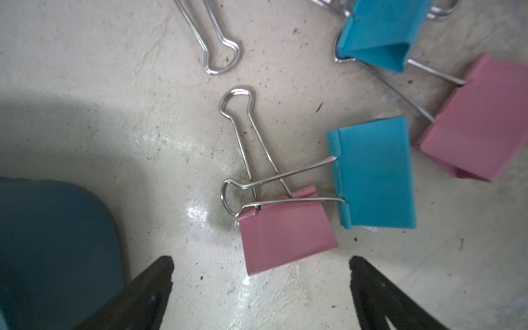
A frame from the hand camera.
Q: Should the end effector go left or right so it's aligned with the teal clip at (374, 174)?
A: Right
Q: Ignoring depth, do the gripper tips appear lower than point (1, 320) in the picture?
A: No
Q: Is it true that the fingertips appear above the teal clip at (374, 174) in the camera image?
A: No
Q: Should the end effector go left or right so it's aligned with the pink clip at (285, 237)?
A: Right
